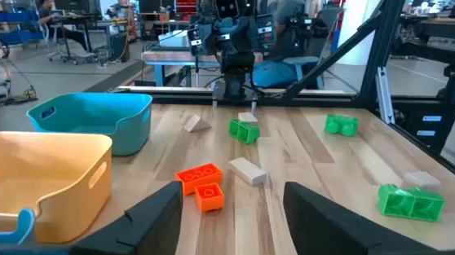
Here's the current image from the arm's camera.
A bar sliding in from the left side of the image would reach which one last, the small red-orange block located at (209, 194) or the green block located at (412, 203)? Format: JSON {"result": "the green block"}
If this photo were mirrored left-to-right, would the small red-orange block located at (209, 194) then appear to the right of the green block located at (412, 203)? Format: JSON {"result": "yes"}
